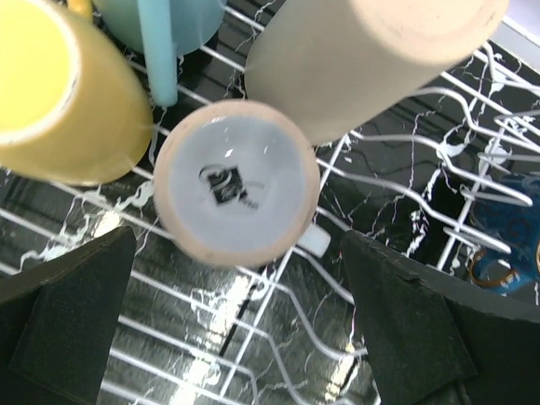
Decreasing the gripper's distance from the dish rack at pixel column 211, row 372 requires a lateral move to the left.
Carrying the dish rack at pixel column 211, row 372 to the yellow mug at pixel column 44, row 99 means a horizontal move to the left in the frame.
The yellow mug at pixel column 44, row 99 sits, compared with the cyan mug at pixel column 164, row 12, to the left in the photo.
Pushing the cyan mug at pixel column 164, row 12 to the dish rack at pixel column 211, row 372 moves it, in depth from the camera, farther
Vertical direction of the yellow mug at pixel column 44, row 99 from the dish rack at pixel column 211, row 372 in the frame: up
Compared with the dish rack at pixel column 211, row 372, the yellow mug at pixel column 44, row 99 is, in distance from the camera, closer.
The vertical direction in the picture that takes the cyan mug at pixel column 164, row 12 to the dish rack at pixel column 211, row 372 is down.
